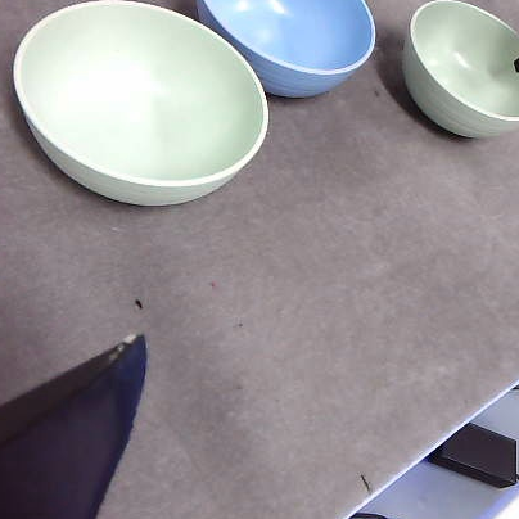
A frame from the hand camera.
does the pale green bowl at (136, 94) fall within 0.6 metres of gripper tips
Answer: Yes.
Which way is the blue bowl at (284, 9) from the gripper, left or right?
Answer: Left.
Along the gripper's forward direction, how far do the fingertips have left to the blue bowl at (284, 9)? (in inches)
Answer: 16.2 inches.
